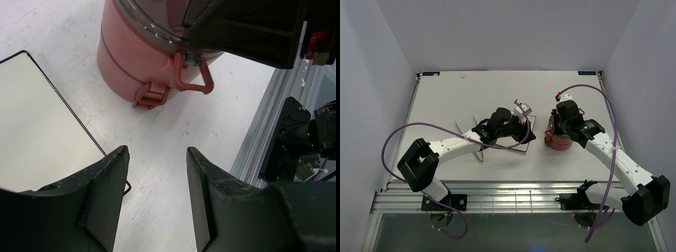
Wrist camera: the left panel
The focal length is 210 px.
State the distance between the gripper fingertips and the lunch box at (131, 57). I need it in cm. 11.2
